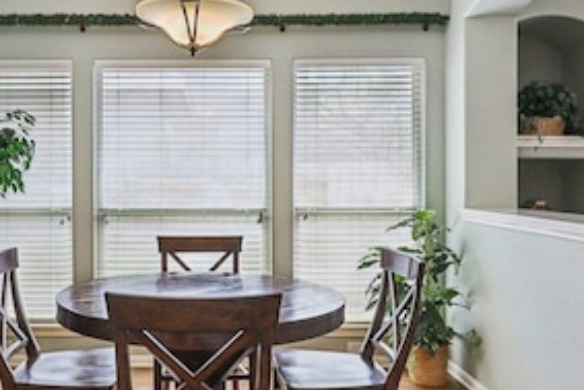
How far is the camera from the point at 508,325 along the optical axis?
365 centimetres

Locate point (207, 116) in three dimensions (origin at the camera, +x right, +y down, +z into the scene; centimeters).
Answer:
(-58, -53, 436)

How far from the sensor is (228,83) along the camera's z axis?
437 centimetres

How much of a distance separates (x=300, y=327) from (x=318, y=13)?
2630 mm

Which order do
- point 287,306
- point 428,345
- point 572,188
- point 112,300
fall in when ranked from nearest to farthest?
point 112,300
point 287,306
point 428,345
point 572,188

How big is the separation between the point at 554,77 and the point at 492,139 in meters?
1.39

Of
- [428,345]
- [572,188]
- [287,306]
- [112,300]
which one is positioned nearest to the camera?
[112,300]

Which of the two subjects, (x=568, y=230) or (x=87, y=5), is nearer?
(x=568, y=230)

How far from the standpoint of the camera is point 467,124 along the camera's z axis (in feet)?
13.6

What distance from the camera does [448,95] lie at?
4.49 meters

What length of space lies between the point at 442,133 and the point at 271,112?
45.6 inches

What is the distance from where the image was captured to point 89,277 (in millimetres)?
4297

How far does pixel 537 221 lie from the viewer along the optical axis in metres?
3.33

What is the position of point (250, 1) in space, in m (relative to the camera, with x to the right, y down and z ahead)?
(-0.29, -1.30, 4.34)

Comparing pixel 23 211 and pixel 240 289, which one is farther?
pixel 23 211

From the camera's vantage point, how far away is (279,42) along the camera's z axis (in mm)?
4399

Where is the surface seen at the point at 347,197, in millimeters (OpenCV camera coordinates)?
(354, 8, 4511)

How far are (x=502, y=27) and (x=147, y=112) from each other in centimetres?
230

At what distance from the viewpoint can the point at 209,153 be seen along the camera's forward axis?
4378mm

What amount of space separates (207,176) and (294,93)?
80 centimetres

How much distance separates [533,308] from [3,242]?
323cm

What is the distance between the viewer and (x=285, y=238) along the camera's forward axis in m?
4.44
